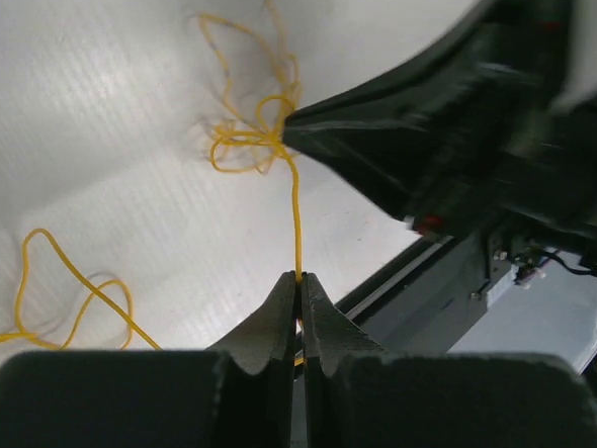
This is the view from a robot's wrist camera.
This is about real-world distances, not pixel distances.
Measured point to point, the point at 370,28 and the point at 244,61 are 0.10 m apart.
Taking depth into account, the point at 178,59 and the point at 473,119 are 0.15 m apart.
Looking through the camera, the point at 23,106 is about 0.17 m away.
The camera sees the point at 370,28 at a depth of 0.27 m.
